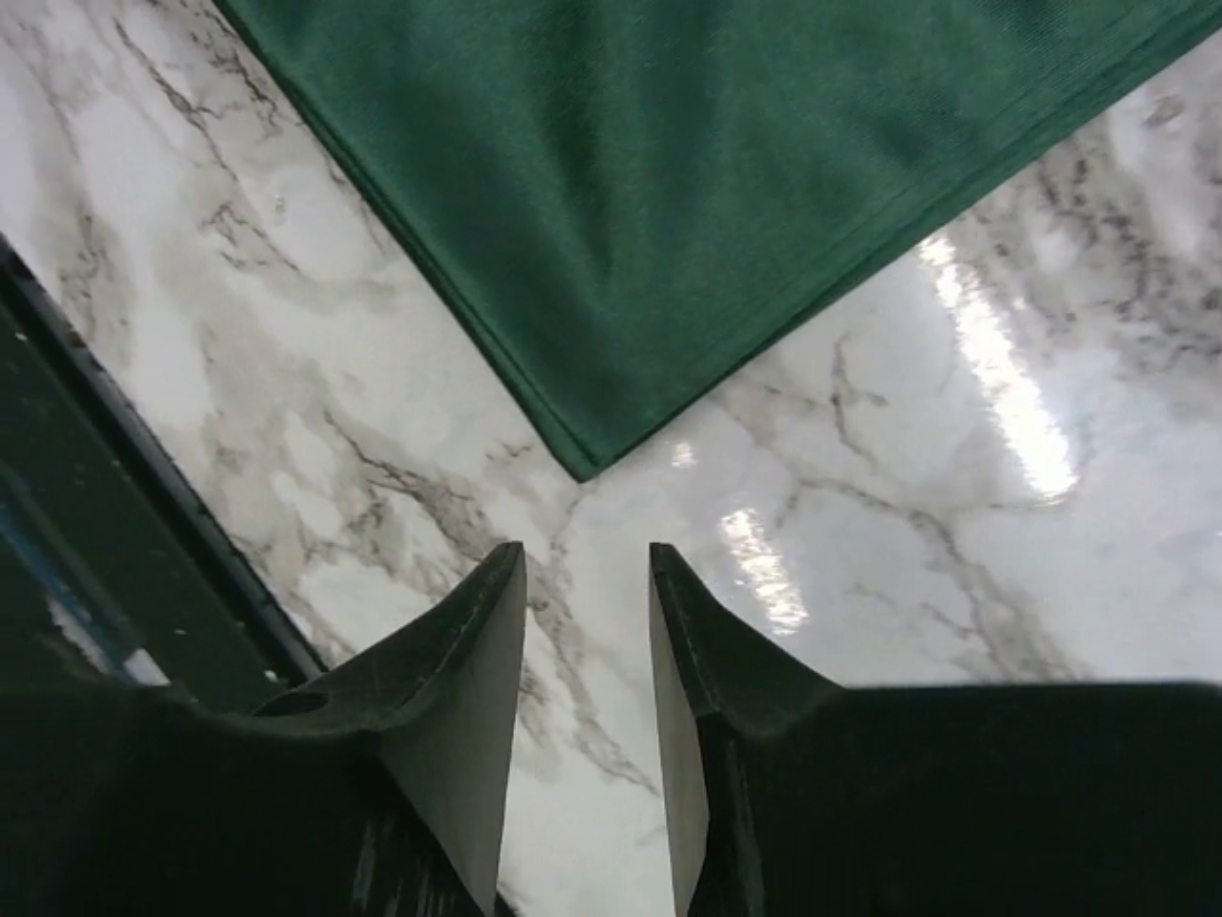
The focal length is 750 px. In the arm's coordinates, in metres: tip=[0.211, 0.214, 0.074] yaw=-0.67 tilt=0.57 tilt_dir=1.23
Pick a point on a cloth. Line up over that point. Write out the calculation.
Cloth: at (634, 186)
Where the gripper would land: (638, 463)
Error right in the picture: about 0.001 m
Error up in the picture: about 0.071 m
Picture right, in the arm's axes = (cos(yaw), sin(yaw)) = (cos(-0.67), sin(-0.67)) = (0.784, -0.621)
Picture up, in the arm's axes = (-sin(yaw), cos(yaw)) = (0.621, 0.784)
Move = error right * picture right + error up * picture up = 0.001 * (0.784, -0.621) + 0.071 * (0.621, 0.784) = (0.045, 0.055) m
New position = tip + move = (0.211, 0.214) + (0.045, 0.055) = (0.256, 0.269) m
Length of the move = sqrt(0.045^2 + 0.055^2) = 0.071 m
Lined up before the move (within 0.02 m)? 0.071 >= 0.02, so no
